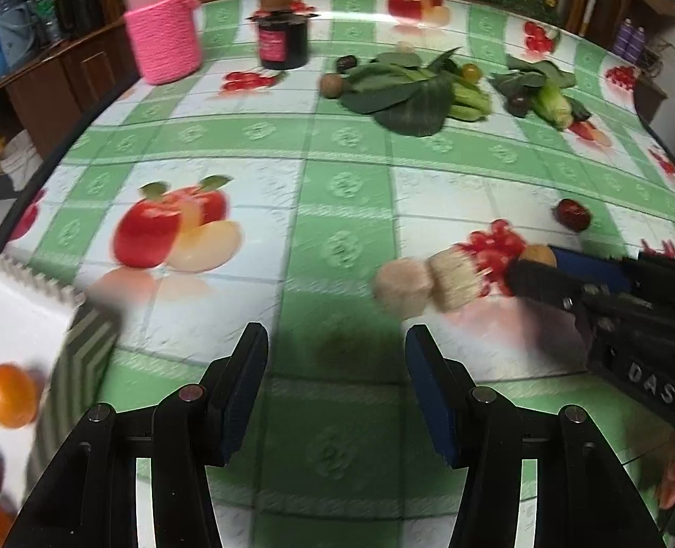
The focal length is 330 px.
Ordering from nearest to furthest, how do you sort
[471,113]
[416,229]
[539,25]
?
[416,229] < [471,113] < [539,25]

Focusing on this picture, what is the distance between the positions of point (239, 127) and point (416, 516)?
273 mm

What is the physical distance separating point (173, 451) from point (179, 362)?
87 mm

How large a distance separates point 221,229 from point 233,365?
10.6 centimetres

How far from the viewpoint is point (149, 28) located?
221 millimetres

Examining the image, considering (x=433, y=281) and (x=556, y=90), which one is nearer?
(x=433, y=281)

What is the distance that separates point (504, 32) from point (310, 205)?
1.412 feet

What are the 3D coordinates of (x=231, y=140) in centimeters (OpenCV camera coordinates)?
(-8.0, -10.0, 22.1)

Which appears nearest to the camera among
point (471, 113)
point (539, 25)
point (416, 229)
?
point (416, 229)

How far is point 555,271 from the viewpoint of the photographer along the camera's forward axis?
0.415ft

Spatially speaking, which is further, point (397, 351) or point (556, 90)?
point (556, 90)

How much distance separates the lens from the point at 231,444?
0.242 feet

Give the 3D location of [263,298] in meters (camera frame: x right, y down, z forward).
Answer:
(-0.036, 0.012, 0.156)

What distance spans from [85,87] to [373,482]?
146.3cm

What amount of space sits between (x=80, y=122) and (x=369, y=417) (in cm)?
38.4

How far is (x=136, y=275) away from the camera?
0.519ft

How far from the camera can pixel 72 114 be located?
86.8cm

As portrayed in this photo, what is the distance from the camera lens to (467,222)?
0.18 metres

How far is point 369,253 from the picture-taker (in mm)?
171

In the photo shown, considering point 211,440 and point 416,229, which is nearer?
point 211,440

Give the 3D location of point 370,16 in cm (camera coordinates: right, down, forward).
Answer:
(4.6, -35.5, 34.5)

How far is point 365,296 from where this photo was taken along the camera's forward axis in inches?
6.22

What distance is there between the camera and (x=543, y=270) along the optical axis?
132 mm
